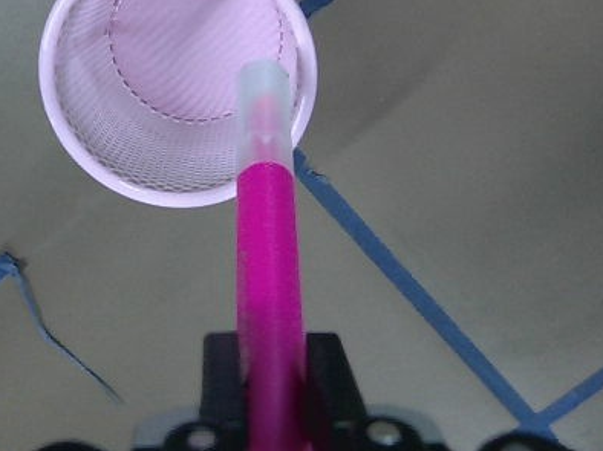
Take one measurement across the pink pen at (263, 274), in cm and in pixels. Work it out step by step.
Physical size ~ 1.5 cm
Edges: (237, 276), (298, 272)
Size in pixels = sqrt((298 - 237)**2 + (276 - 272)**2) = 61 px
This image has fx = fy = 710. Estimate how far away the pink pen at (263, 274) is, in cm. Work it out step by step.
Depth = focal length * physical size / size in pixels = 710 * 1.5 / 61 = 17.5 cm
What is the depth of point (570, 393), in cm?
36.8
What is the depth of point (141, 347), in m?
0.37
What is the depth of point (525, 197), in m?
0.34
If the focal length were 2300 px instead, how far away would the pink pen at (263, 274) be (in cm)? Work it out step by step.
Depth = focal length * physical size / size in pixels = 2300 * 1.5 / 61 = 56.6 cm
